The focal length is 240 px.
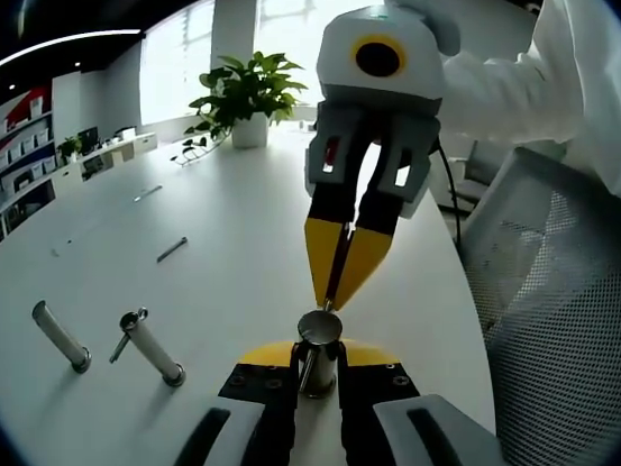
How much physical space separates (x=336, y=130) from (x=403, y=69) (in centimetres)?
5.7

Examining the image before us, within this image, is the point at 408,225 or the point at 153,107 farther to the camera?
the point at 153,107

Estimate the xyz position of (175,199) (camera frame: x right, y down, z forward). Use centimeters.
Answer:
(-24.9, -6.3, 38.7)

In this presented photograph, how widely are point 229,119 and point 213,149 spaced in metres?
0.16

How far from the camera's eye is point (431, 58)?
8.6cm

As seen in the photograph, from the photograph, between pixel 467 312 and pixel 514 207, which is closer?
pixel 467 312

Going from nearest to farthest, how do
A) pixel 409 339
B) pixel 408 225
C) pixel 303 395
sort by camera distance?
1. pixel 303 395
2. pixel 409 339
3. pixel 408 225

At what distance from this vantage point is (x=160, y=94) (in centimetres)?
271.1

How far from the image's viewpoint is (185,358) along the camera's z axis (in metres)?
0.14

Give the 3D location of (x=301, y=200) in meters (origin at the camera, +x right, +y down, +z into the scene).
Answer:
(-0.014, -0.052, 0.378)

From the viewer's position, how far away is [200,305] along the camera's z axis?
184 millimetres

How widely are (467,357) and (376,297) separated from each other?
0.324ft

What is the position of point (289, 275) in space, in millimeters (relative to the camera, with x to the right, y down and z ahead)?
(-20, 41, 224)

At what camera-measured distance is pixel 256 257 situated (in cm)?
24.7

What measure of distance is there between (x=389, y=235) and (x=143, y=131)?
456.7 centimetres

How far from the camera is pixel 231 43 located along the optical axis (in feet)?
6.59

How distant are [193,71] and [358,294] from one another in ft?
11.73

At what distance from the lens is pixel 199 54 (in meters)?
2.27

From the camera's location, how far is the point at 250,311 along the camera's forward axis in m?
0.18

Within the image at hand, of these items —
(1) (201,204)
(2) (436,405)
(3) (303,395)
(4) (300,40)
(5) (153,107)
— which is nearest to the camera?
(2) (436,405)

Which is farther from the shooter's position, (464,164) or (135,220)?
(464,164)

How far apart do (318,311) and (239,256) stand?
0.528 feet

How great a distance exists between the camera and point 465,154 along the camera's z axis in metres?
1.90
